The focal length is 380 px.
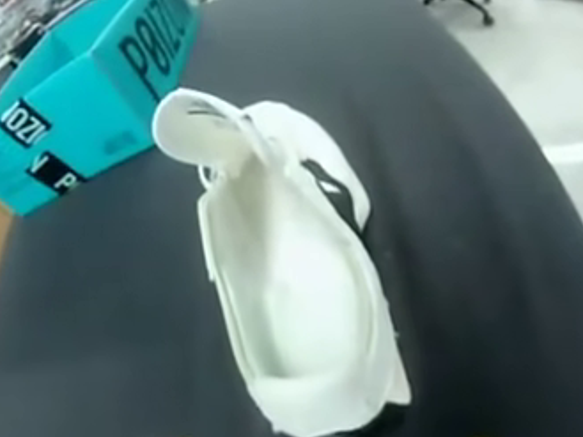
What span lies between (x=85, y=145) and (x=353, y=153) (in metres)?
0.322

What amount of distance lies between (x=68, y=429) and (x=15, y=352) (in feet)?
0.501

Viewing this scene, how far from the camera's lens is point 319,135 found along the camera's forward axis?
30.3cm

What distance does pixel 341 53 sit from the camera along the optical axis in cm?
45.1

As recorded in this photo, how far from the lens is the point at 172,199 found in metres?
0.379

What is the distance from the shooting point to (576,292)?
8.48 inches

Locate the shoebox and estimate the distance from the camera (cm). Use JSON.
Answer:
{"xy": [87, 87], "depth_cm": 34.9}

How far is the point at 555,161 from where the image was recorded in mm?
1118

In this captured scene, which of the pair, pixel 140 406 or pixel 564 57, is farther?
pixel 564 57

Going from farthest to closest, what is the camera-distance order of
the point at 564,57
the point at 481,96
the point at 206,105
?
1. the point at 564,57
2. the point at 481,96
3. the point at 206,105

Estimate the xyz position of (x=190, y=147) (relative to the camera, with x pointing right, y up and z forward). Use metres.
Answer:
(-0.055, 0.041, 0.200)

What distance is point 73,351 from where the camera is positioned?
316 mm

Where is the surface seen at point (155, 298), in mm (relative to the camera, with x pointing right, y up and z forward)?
(-124, -66, 316)

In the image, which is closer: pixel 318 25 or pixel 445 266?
pixel 445 266

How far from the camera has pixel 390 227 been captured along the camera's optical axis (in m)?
0.287

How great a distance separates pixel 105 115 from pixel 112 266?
17.4cm

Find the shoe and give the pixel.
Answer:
[293,282]

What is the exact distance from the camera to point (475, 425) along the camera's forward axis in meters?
0.189

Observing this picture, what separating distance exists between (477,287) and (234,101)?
0.347 metres
